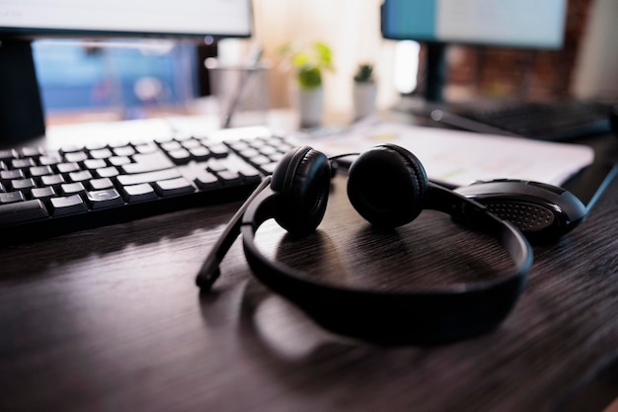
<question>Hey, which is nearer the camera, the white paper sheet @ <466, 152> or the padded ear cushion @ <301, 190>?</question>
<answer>The padded ear cushion</answer>
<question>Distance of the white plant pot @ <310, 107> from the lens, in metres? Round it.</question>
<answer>Around 0.84 m</answer>
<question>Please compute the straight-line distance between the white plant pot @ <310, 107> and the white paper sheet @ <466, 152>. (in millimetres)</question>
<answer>Around 302 mm</answer>
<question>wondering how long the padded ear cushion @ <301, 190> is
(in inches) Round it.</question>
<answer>Around 2 in</answer>
